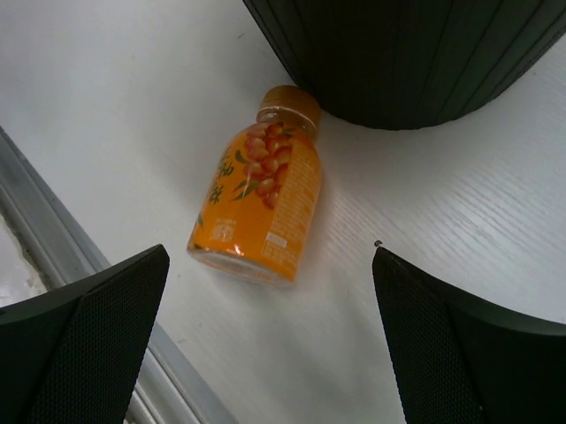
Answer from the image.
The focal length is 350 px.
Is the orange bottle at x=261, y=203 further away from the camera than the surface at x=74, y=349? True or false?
True
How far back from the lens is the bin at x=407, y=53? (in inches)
Approximately 5.4 in.
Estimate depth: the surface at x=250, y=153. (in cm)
Roughly 18.7 cm from the viewpoint.
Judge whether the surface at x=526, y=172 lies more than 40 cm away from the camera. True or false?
False
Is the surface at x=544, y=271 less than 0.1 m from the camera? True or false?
False
